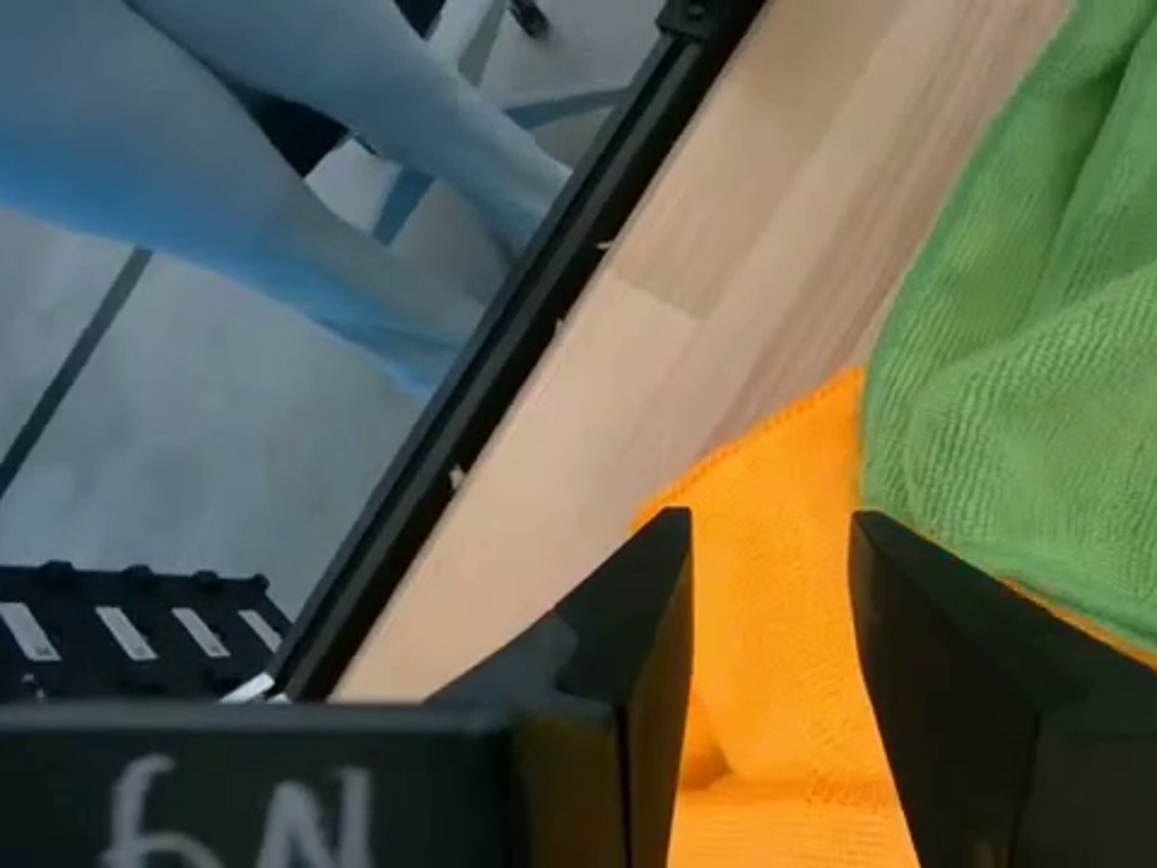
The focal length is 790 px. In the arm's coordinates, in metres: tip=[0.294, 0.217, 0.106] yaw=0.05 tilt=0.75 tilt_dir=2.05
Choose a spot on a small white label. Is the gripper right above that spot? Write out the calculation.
Small white label: at (39, 649)
Spot straight below the gripper: (874, 623)
Error right in the image ≈ -0.394 m
Error up in the image ≈ -0.002 m
Image right, in the arm's axes = (cos(yaw), sin(yaw)) = (cos(0.05), sin(0.05)) = (0.999, 0.050)
Image up, in the arm's axes = (-sin(yaw), cos(yaw)) = (-0.050, 0.999)
Move = error right · image right + error up · image up = -0.394 · (0.999, 0.050) + (-0.002) · (-0.050, 0.999) = (-0.394, -0.022) m
Goal = tip + move = (0.294, 0.217) + (-0.394, -0.022) = (-0.100, 0.195) m
Length of the move = √((-0.394)² + (-0.022)²) = 0.395 m
Lined up (within 0.02 m)? 0.395 ≥ 0.02, so no
